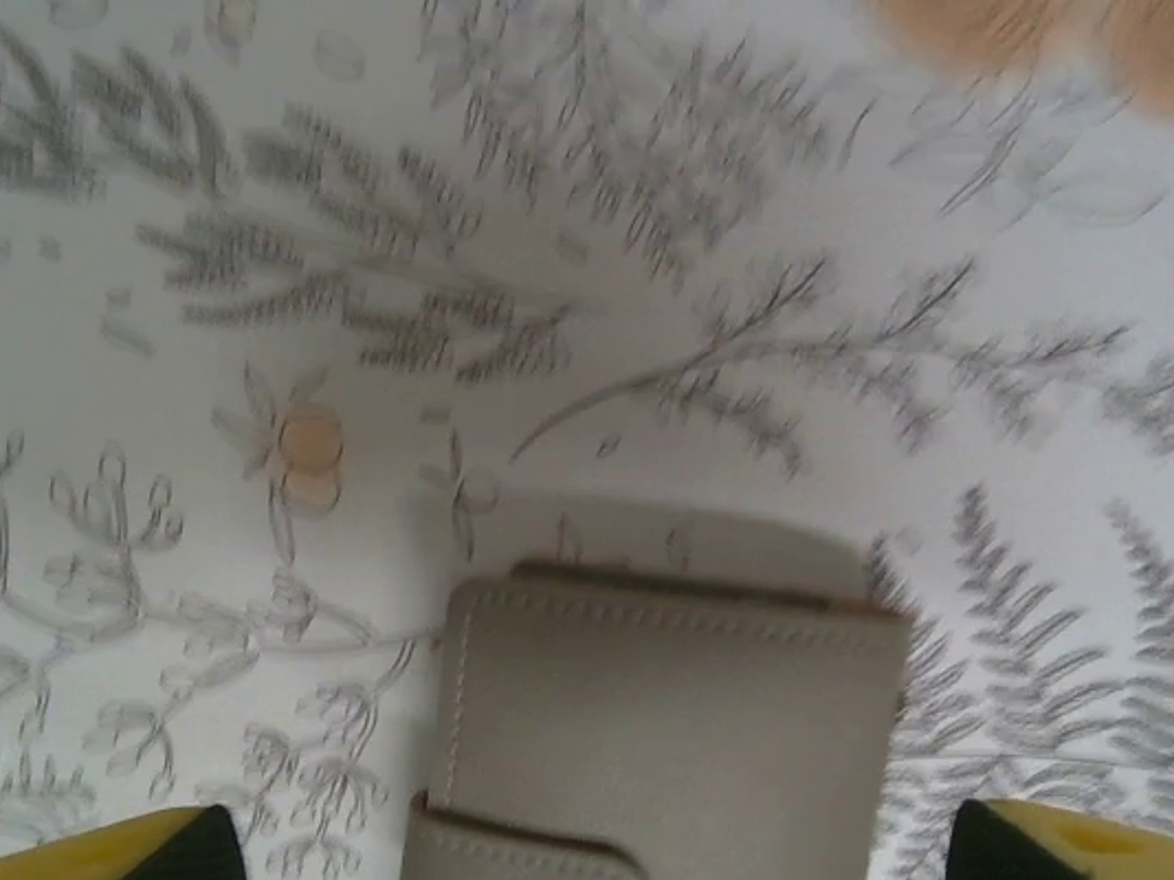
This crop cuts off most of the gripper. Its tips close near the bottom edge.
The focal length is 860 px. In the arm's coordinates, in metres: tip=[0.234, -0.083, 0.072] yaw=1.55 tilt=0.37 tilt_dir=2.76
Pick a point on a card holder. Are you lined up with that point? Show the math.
Card holder: at (669, 771)
Spot straight below the gripper: (558, 728)
Gap right in the picture ~ 0.017 m
Gap up in the picture ~ -0.007 m
Picture right, in the arm's axes = (cos(yaw), sin(yaw)) = (cos(1.55), sin(1.55)) = (0.021, 1.000)
Picture up, in the arm's axes = (-sin(yaw), cos(yaw)) = (-1.000, 0.021)
Move = gap right * picture right + gap up * picture up = 0.017 * (0.021, 1.000) + (-0.007) * (-1.000, 0.021) = (0.007, 0.017) m
New position = tip + move = (0.234, -0.083) + (0.007, 0.017) = (0.241, -0.066) m
Length of the move = sqrt(0.007**2 + 0.017**2) = 0.018 m
Lined up (within 0.02 m)? 0.018 < 0.02, so yes
